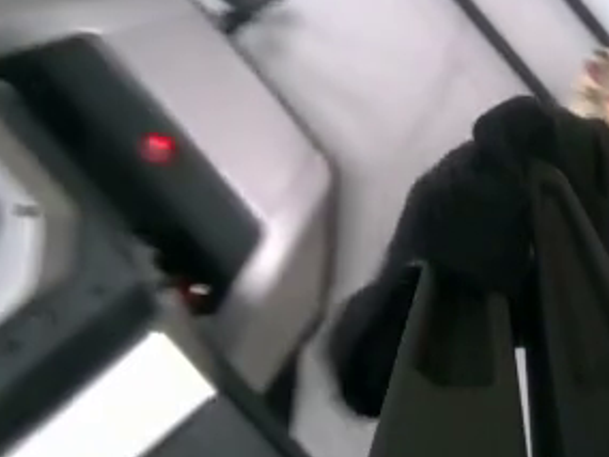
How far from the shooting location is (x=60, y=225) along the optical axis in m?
0.45

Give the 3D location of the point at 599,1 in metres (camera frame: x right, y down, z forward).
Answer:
(0.461, -0.361, 1.007)

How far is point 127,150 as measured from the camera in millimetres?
692

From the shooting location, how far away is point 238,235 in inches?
27.13

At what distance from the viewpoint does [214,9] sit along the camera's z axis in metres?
0.95

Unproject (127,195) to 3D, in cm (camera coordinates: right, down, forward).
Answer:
(-16.4, -3.3, 69.9)

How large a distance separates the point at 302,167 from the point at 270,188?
4.1 centimetres

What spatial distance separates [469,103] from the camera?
0.99 m

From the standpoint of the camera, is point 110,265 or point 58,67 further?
point 58,67

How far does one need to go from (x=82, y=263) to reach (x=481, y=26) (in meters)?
0.75

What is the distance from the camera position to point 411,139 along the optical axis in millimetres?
986

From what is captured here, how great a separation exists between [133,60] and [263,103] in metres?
0.13

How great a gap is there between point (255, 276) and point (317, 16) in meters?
0.46

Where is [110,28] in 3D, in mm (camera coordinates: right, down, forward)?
(-178, -189, 683)

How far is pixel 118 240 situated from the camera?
462 mm

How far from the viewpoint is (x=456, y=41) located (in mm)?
994

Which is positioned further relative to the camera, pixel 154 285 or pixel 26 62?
pixel 26 62

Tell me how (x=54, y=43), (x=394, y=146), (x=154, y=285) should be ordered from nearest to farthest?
(x=154, y=285), (x=54, y=43), (x=394, y=146)

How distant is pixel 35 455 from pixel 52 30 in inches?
15.53

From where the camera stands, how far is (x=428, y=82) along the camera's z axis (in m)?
0.99

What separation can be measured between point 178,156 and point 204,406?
32.2 centimetres

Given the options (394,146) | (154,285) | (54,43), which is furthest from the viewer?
(394,146)

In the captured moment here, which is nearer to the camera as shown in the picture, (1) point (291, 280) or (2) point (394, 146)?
(1) point (291, 280)
